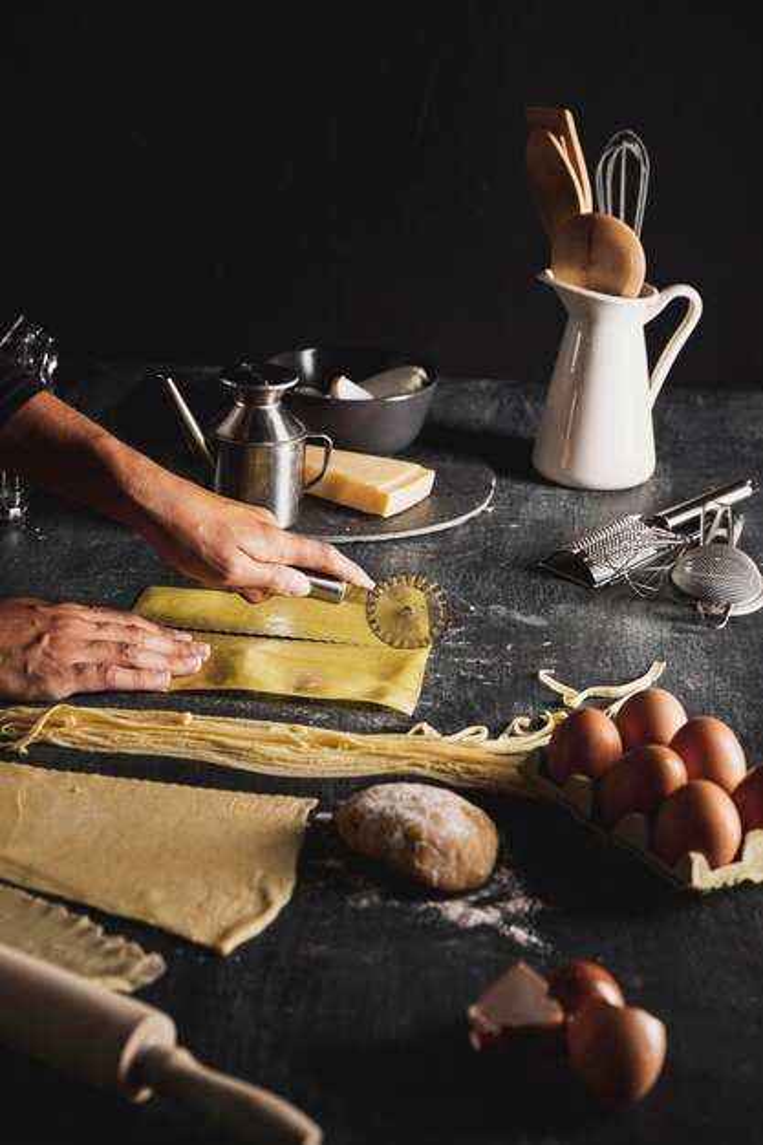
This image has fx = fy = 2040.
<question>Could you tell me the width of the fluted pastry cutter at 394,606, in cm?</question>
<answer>6 centimeters</answer>
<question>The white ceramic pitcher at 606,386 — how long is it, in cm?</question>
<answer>20 centimeters</answer>
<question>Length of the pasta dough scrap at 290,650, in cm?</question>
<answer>24 centimeters</answer>
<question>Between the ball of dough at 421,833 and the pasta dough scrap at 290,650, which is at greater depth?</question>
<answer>The pasta dough scrap</answer>
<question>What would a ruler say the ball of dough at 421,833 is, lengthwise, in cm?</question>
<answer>11 centimeters</answer>
